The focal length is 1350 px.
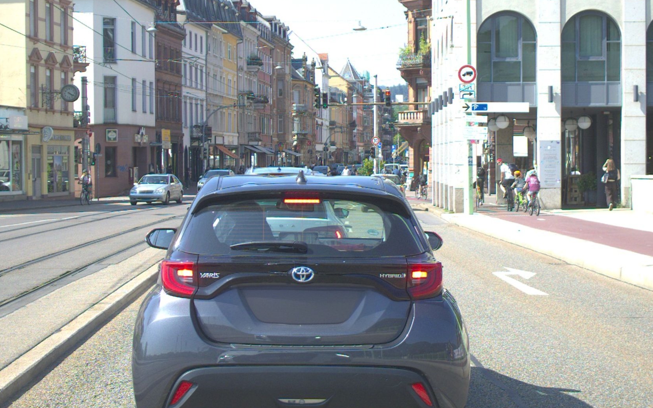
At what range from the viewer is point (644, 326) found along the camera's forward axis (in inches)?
536

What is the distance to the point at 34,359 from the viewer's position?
32.9 ft

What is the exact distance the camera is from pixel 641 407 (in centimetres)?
893

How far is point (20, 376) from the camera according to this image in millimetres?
9189

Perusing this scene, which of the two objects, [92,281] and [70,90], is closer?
[92,281]

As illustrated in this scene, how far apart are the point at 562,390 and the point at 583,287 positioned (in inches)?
349

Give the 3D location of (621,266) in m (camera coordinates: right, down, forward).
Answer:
(4.31, 0.90, 19.72)

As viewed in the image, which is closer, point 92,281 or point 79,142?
point 92,281

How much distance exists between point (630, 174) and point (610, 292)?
26285 mm

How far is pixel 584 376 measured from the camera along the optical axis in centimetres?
1015

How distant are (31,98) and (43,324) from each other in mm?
56534

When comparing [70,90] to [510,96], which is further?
[70,90]

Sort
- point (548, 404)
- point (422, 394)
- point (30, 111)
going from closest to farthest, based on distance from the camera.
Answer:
point (422, 394)
point (548, 404)
point (30, 111)

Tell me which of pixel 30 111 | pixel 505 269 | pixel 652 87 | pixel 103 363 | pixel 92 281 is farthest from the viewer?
pixel 30 111

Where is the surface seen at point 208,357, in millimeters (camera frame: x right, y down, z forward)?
(-578, 749, 6605)

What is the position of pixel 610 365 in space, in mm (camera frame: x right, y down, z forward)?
(2269, 1285, 10808)

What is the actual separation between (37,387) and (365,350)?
11.4 feet

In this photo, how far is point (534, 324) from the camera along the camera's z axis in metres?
13.7

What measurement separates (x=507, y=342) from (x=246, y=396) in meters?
5.91

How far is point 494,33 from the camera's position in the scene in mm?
48921

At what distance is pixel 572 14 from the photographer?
45.5 m

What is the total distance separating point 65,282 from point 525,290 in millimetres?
6055

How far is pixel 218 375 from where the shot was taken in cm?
653
